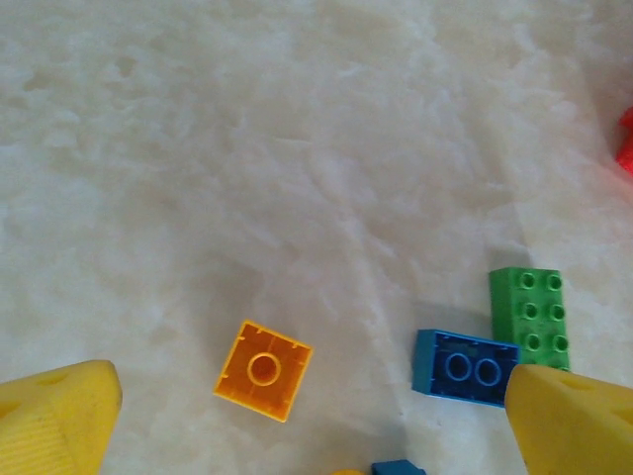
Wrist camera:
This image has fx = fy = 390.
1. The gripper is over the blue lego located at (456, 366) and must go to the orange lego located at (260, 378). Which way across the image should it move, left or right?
left
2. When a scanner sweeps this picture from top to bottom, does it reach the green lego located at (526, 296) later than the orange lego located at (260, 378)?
no
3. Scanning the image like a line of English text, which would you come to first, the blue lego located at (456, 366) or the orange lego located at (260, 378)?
the orange lego
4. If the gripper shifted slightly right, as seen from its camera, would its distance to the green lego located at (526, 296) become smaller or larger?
smaller
